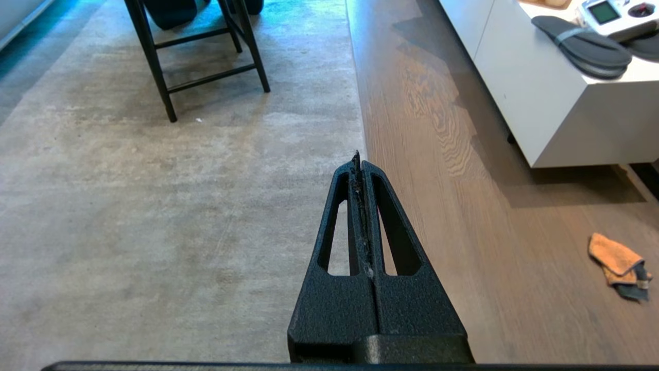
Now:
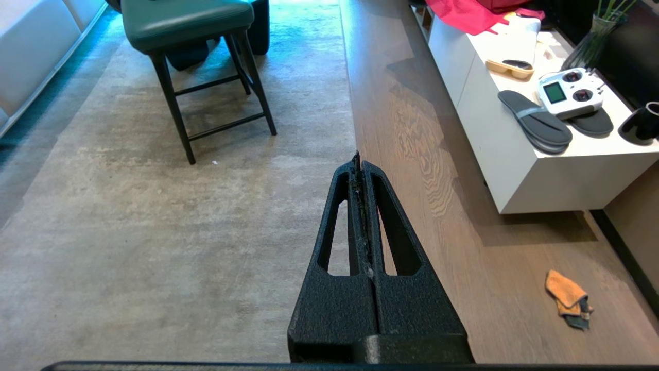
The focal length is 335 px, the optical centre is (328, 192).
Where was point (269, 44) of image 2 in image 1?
[263, 4]
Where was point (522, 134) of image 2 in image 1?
[565, 60]
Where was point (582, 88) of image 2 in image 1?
[640, 3]
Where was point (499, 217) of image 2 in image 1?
[527, 175]
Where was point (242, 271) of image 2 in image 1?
[226, 236]
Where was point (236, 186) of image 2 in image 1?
[222, 144]
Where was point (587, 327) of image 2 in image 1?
[644, 299]
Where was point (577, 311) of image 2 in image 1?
[632, 279]
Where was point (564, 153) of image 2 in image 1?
[621, 78]
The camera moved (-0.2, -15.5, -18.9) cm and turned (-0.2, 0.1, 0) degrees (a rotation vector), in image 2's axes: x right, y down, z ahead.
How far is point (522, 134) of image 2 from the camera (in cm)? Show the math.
In image 1: (565, 60)
Lens distortion: small
With the camera's turn undone = (565, 60) rotated by (0.2, -0.1, 0) degrees = (564, 59)
Parallax in y = 59 - 134 = -75 px
Pixels from centre = 59 - 192 = -133 px
Depth = (focal length * move down - pixels from centre * move ahead) / parallax = (335 * (-15.5) - (-133) * (-18.9)) / (-75) = (-5192.5 - 2513.7) / (-75) = -7706.2 / (-75) = 102.7 cm
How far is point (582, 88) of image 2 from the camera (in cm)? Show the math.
In image 1: (640, 3)
Lens distortion: small
With the camera's turn undone = (640, 3) rotated by (0.2, -0.1, 0) degrees = (640, 2)
Parallax in y = 2 - 88 = -86 px
Pixels from centre = 2 - 192 = -190 px
Depth = (focal length * move down - pixels from centre * move ahead) / parallax = (335 * (-15.5) - (-190) * (-18.9)) / (-86) = (-5192.5 - 3591) / (-86) = -8783.5 / (-86) = 102.1 cm
